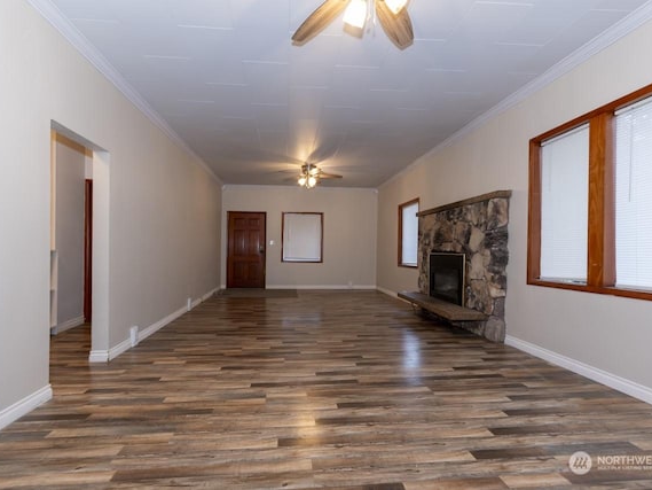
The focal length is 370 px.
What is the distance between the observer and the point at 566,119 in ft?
10.6

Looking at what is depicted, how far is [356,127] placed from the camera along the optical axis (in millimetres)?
4741

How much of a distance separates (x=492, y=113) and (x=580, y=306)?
91.5 inches

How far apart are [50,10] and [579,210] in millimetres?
4222

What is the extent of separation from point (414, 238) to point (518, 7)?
5.07 m

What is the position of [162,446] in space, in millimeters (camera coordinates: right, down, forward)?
(-843, 1036, 1859)

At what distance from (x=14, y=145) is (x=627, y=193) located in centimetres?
407

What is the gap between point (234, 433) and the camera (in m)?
2.02

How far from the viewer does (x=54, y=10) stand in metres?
2.34

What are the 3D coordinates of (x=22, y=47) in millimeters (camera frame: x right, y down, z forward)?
(-1803, -1169, 2121)

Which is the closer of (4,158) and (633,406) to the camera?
(4,158)

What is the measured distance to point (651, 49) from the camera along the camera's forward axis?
2505 millimetres

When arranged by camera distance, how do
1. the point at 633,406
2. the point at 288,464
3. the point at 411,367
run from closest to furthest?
the point at 288,464
the point at 633,406
the point at 411,367

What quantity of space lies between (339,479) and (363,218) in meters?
8.09

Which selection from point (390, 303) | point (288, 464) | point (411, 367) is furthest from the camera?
point (390, 303)

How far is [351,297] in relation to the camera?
783 centimetres

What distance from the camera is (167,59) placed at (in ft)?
9.89

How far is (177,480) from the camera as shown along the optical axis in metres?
1.60

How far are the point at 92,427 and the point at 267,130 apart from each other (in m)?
3.79

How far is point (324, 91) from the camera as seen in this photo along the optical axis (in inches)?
143

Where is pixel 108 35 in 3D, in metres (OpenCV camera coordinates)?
(-1.61, -1.55, 2.66)

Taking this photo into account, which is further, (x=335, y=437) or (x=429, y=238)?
(x=429, y=238)

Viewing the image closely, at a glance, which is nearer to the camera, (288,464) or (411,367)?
(288,464)
